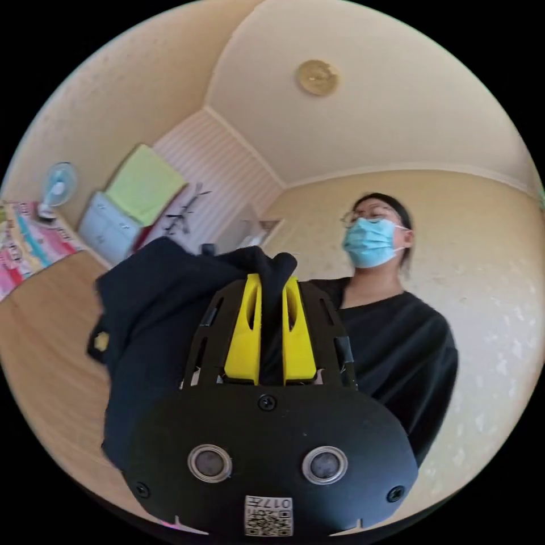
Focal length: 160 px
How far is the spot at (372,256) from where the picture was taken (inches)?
~11.6 in
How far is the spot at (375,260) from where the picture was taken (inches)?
~11.6 in
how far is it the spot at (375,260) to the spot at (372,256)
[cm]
~1.2 cm
